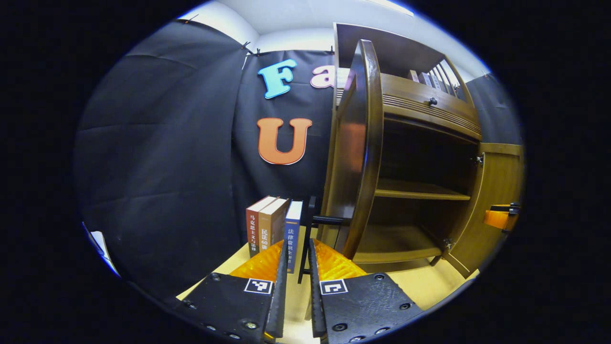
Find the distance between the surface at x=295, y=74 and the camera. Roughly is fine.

75 cm

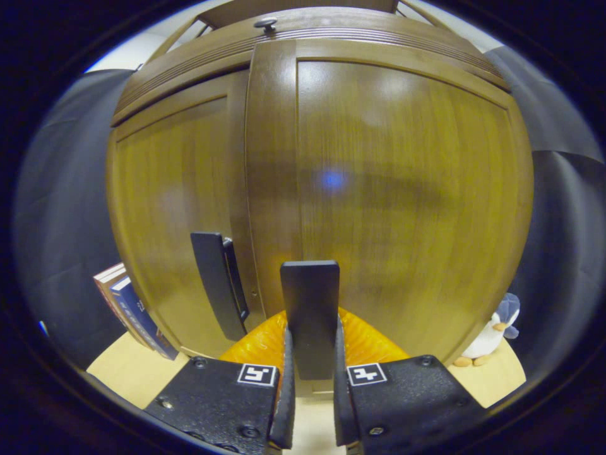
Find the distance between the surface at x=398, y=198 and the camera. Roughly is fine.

14 cm

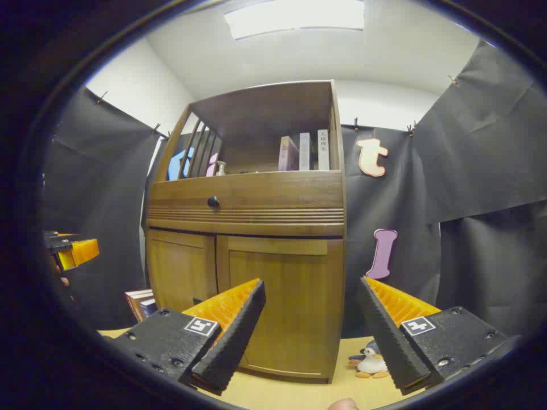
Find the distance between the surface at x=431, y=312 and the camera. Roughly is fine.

6 cm

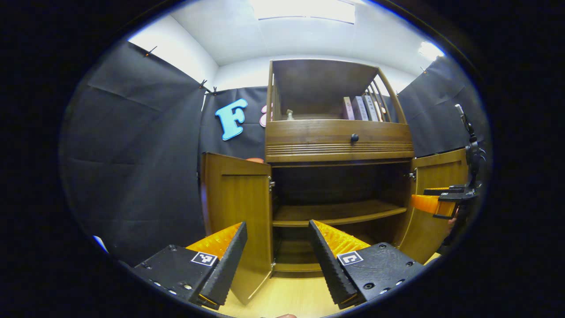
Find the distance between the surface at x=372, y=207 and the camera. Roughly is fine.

48 cm

